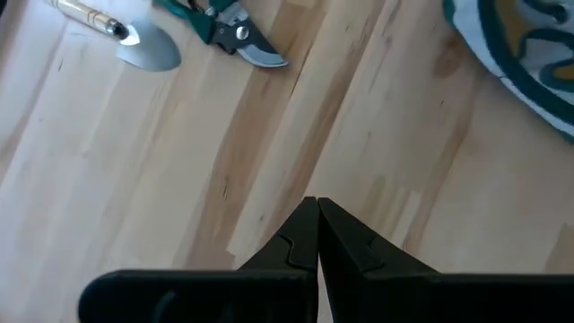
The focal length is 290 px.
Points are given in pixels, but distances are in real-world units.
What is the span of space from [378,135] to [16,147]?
1.251ft

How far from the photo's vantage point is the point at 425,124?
0.23 metres

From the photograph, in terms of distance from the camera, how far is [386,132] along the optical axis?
0.24m

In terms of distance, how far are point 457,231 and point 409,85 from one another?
12.1cm

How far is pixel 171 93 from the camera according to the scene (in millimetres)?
281

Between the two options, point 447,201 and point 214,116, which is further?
point 214,116

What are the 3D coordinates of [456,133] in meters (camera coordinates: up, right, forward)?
(0.024, 0.132, 0.226)

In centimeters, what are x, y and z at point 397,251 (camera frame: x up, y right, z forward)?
(-2.0, 2.5, 6.6)

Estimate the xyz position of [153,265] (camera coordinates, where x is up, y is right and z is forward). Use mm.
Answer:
(-96, -128, 272)

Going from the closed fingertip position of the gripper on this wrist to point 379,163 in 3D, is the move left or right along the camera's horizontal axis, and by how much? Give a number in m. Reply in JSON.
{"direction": "right", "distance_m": 0.064}

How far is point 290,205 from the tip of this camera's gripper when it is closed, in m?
0.14

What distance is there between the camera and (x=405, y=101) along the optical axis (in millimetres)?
236

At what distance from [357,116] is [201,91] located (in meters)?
0.15

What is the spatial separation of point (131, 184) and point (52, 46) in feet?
0.61

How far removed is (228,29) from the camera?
260 millimetres

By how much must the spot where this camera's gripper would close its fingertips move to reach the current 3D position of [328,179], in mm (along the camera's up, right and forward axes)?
(6, 23, 135)

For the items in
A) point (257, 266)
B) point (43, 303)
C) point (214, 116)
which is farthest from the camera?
point (43, 303)

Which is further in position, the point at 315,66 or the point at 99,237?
the point at 99,237

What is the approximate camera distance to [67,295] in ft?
0.95

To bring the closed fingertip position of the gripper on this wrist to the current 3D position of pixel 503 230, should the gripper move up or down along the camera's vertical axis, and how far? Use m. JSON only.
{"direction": "down", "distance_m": 0.030}

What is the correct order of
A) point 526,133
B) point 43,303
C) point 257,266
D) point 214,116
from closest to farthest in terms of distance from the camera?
point 257,266 < point 526,133 < point 214,116 < point 43,303

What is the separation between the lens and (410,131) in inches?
9.20

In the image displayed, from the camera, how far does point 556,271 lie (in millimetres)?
206

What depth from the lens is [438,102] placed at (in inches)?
9.08

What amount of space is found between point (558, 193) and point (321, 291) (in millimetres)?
191

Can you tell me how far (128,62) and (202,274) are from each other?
1.052ft

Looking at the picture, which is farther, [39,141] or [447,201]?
[39,141]
